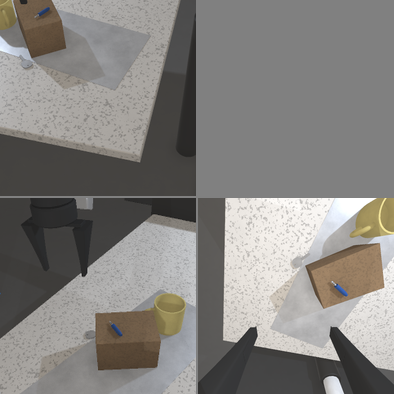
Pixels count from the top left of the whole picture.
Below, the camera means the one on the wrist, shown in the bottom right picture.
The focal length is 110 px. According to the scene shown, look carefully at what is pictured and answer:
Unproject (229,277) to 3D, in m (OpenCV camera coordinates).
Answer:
(-0.200, -0.055, 0.322)

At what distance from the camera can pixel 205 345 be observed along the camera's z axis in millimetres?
1164

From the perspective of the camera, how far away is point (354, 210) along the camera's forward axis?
0.280m

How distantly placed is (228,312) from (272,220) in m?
0.307

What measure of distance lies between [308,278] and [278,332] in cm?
22.4

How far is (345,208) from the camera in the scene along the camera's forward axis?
277mm

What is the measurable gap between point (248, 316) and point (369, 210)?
42.0 centimetres

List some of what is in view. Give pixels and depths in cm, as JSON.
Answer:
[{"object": "key", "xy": [299, 260], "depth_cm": 31.2}, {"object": "plug", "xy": [339, 289], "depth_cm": 24.3}, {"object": "mug", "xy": [390, 216], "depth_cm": 27.9}, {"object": "box", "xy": [347, 273], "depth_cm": 24.0}]

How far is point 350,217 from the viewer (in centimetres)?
28.5

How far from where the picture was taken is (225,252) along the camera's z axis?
29.6cm

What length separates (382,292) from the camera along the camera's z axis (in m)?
0.368

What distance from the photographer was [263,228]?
11.09 inches

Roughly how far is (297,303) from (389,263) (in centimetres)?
28.6

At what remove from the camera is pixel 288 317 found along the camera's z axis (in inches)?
15.05

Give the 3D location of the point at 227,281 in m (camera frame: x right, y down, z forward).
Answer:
(-0.208, -0.043, 0.326)
